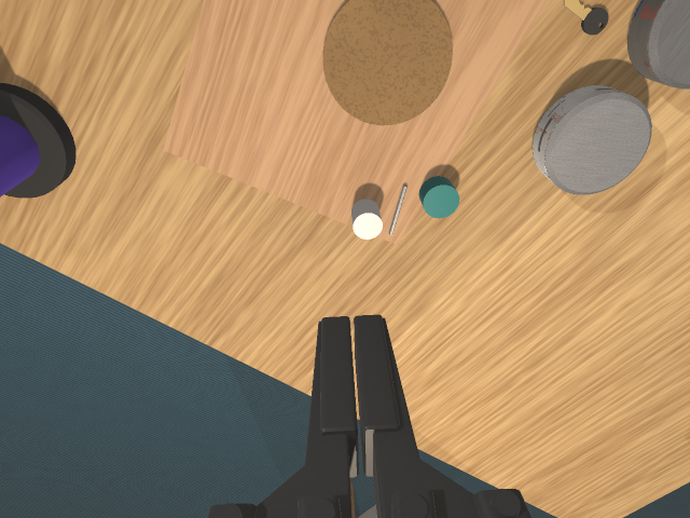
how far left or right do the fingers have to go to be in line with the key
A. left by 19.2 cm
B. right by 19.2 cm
B.
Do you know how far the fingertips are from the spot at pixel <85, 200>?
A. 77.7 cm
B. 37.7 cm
B.
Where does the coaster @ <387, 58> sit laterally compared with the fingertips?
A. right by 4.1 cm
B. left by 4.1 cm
A.
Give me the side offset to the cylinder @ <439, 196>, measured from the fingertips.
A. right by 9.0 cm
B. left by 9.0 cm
A.
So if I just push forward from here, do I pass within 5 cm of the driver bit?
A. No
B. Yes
A.
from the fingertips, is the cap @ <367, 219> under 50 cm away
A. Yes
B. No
A.
